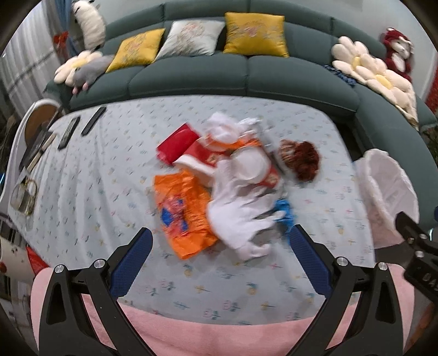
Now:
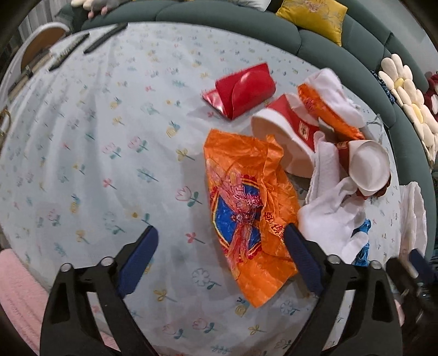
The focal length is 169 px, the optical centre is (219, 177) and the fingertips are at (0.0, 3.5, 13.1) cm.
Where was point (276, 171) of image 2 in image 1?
[193, 187]
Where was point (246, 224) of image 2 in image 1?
[179, 218]
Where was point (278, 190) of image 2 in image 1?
[197, 197]
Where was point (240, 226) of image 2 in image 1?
[175, 220]
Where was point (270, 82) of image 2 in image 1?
[191, 134]
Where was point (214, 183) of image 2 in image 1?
[159, 202]
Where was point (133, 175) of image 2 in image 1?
[126, 207]
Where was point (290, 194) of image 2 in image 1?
[206, 197]
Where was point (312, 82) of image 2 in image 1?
[206, 127]
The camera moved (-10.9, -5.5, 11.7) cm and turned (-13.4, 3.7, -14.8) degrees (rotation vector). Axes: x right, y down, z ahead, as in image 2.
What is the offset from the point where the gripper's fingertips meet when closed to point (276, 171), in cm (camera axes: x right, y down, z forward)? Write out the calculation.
Match in image 1: (193, 187)
Lens distortion: small
Corrected for the turn = (193, 187) rotated by (13.4, -3.7, 14.8) degrees = (185, 139)
Parallax in x = 185 - 276 = -91 px
Pixels from centre = 185 - 219 = -34 px
Depth = (focal length * move right - pixels from centre * move ahead) / parallax = (169 * (-10.9) - (-34) * 11.7) / (-91) = (-1842.1 - (-397.8)) / (-91) = -1444.3 / (-91) = 15.9 cm
Right of the camera ≈ 5.5 cm
Down from the camera ≈ -0.6 cm
Offset = (right, down, depth) - fingertips = (5.5, -0.6, 15.9) - (0.0, 3.5, 13.1) = (5.5, -4.1, 2.8) cm
Between the fingers? no
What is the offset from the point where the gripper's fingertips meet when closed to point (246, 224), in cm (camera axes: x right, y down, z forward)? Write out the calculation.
Match in image 1: (179, 218)
Lens distortion: small
Corrected for the turn = (179, 218) rotated by (13.4, -3.7, 14.8) degrees = (164, 166)
Parallax in x = 164 - 246 = -82 px
Pixels from centre = 164 - 219 = -55 px
Depth = (focal length * move right - pixels from centre * move ahead) / parallax = (169 * (-10.9) - (-55) * 11.7) / (-82) = (-1842.1 - (-643.5)) / (-82) = -1198.6 / (-82) = 14.6 cm
Right of the camera ≈ 2.4 cm
Down from the camera ≈ 4.2 cm
Offset = (right, down, depth) - fingertips = (2.4, 4.2, 14.6) - (0.0, 3.5, 13.1) = (2.4, 0.7, 1.5) cm
Between the fingers? maybe
